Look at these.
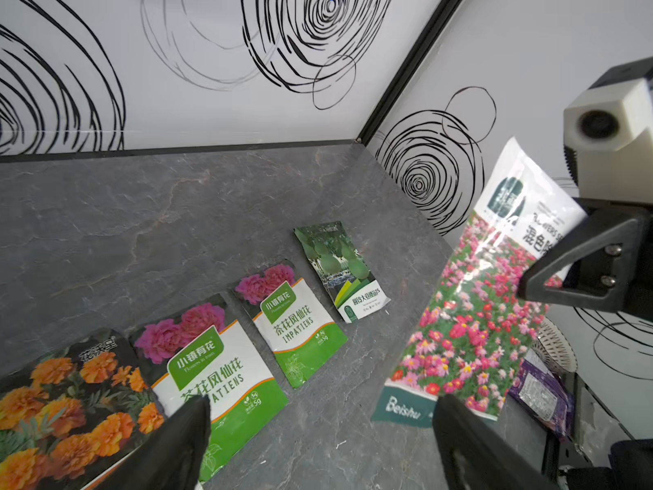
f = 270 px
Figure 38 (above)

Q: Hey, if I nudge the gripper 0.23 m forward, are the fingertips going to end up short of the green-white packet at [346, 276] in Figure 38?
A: Yes.
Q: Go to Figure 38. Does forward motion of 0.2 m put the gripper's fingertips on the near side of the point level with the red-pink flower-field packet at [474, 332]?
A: No.
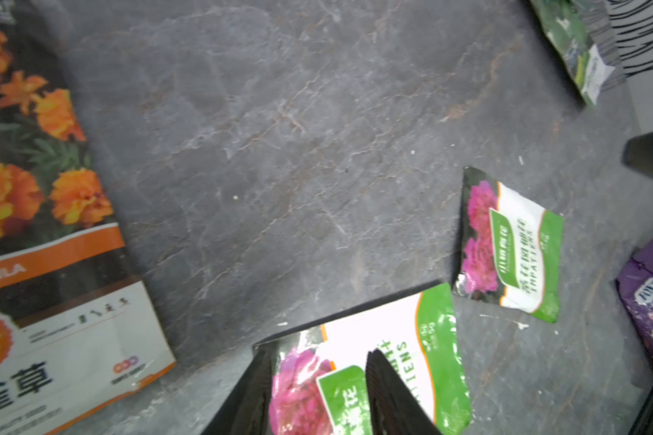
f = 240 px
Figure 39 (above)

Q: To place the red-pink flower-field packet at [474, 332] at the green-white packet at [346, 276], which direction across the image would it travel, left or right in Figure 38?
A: Left.
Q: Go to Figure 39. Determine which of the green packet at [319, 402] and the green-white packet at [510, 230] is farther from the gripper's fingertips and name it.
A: The green-white packet.
